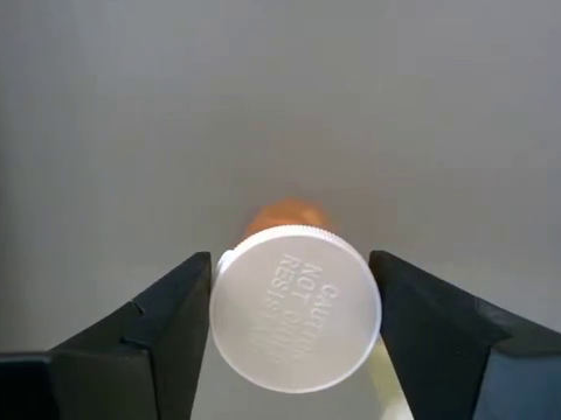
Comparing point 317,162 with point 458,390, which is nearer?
point 458,390

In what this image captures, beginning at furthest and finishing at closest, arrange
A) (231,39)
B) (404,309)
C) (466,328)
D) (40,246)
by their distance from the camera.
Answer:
(40,246) > (231,39) > (404,309) > (466,328)

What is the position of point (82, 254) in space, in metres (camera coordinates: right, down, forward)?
(-0.091, 0.021, 0.172)

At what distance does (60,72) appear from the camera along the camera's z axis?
15.5 centimetres

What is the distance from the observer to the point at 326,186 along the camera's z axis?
0.161 meters

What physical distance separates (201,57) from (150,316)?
0.384ft

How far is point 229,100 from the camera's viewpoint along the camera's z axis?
15.5 centimetres

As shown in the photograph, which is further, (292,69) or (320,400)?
(320,400)

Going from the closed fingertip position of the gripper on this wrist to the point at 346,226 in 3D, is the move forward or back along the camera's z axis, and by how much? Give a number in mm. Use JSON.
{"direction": "forward", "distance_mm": 55}

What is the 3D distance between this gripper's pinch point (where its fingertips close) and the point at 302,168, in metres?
0.062

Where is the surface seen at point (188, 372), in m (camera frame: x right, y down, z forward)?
(-0.019, 0.034, 0.079)

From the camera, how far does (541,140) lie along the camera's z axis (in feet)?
0.506

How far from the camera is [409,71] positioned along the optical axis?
15.1 centimetres

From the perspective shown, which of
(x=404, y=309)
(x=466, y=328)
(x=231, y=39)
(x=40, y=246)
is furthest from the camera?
(x=40, y=246)

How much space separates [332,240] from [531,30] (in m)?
0.122

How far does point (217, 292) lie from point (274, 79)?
0.094 metres

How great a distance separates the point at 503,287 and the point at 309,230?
11.8 centimetres

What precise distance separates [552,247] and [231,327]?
0.143 meters

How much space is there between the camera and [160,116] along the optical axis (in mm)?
158

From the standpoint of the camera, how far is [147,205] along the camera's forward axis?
16.6cm

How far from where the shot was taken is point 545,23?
14.5 cm

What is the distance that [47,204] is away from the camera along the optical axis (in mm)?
168

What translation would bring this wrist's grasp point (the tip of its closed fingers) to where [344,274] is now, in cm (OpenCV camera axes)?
(1.0, -0.2, -1.6)

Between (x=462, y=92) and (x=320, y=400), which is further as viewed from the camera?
(x=320, y=400)

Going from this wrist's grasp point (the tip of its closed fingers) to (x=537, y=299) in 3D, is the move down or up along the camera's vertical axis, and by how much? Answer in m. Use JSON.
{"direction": "down", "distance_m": 0.020}

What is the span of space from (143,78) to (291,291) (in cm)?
11.3

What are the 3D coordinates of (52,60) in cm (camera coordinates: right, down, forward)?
(-9.6, -6.3, 15.4)
